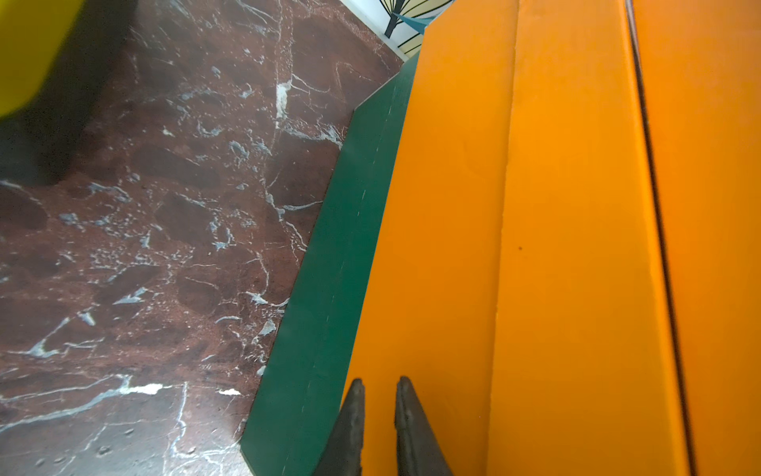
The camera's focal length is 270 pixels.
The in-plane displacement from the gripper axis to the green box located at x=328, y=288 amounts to 0.038m to the left and 0.033m down.
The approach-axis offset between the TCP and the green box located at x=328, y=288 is 0.098m.
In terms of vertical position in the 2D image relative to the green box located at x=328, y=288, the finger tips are further down.
